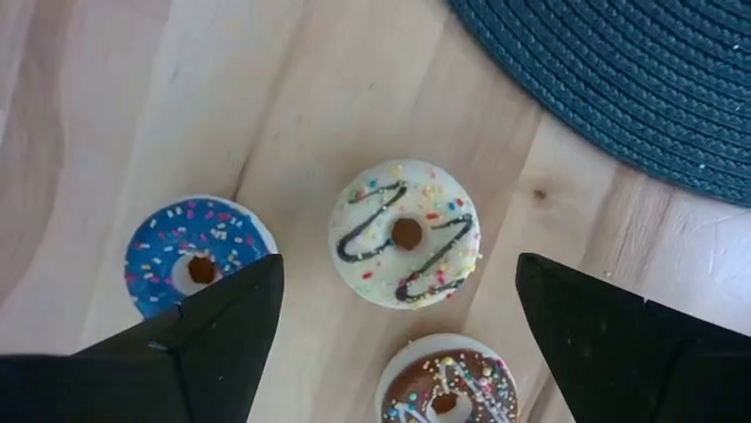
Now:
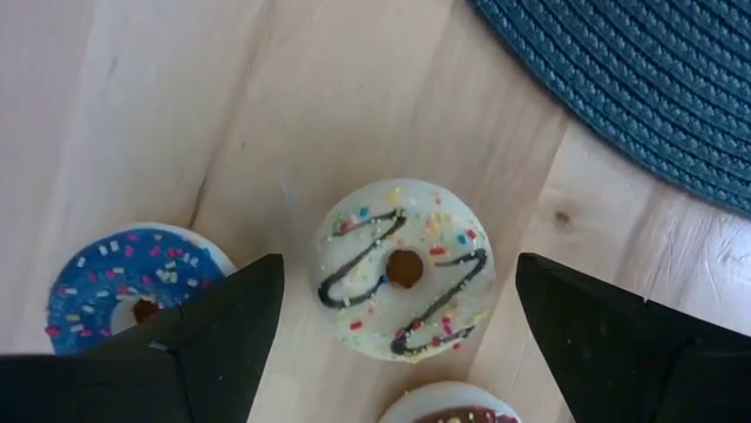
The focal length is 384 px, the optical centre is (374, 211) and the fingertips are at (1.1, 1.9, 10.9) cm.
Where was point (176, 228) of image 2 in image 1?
[224, 199]
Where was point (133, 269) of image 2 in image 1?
[192, 229]
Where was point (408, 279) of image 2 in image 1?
[409, 243]
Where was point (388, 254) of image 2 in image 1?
[393, 220]
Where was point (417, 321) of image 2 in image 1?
[416, 273]
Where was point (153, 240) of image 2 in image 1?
[207, 206]
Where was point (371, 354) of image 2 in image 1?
[381, 302]
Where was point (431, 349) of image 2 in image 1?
[428, 297]
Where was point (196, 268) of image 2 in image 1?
[241, 229]
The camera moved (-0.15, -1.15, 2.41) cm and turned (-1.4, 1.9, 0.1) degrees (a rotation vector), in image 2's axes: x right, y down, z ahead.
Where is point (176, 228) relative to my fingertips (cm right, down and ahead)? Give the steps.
Match in image 1: (224, 199)
Lens distortion: small
With the camera's turn undone = (224, 199) rotated by (1.4, -1.9, -0.1) degrees = (209, 190)
Parallax in y = 190 − 228 = -38 px
Pixels from centre = 190 − 211 = -21 px
Depth = (focal length × move down − pixels from centre × move ahead) ÷ parallax = (384 × (-1.15) − (-21) × 2.41) ÷ (-38) = (-441.6 − (-50.61)) ÷ (-38) = -390.99 ÷ (-38) = 10.3 cm
Right of the camera = (x − centre x) × depth ÷ focal length = (176 − 374) × 10.3 ÷ 384 = -5.3 cm
Down from the camera = (y − centre y) × depth ÷ focal length = (228 − 211) × 10.3 ÷ 384 = 0.5 cm
From the fingertips = (right, down, depth) − fingertips = (-5.3, 0.5, 10.3) − (1.1, 1.9, 10.9) = (-6.4, -1.4, -0.6) cm
Between the fingers? no
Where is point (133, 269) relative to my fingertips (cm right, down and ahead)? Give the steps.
Match in image 1: (192, 229)
Lens distortion: small
With the camera's turn undone = (192, 229) rotated by (1.4, -1.9, -0.1) degrees = (176, 220)
Parallax in y = 220 − 269 = -49 px
Pixels from centre = 220 − 211 = 9 px
Depth = (focal length × move down − pixels from centre × move ahead) ÷ parallax = (384 × (-1.15) − 9 × 2.41) ÷ (-49) = (-441.6 − 21.69) ÷ (-49) = -463.29 ÷ (-49) = 9.5 cm
Right of the camera = (x − centre x) × depth ÷ focal length = (133 − 374) × 9.5 ÷ 384 = -6.0 cm
Down from the camera = (y − centre y) × depth ÷ focal length = (269 − 211) × 9.5 ÷ 384 = 1.4 cm
From the fingertips = (right, down, depth) − fingertips = (-6.0, 1.4, 9.5) − (1.1, 1.9, 10.9) = (-7.1, -0.5, -1.4) cm
Between the fingers? no
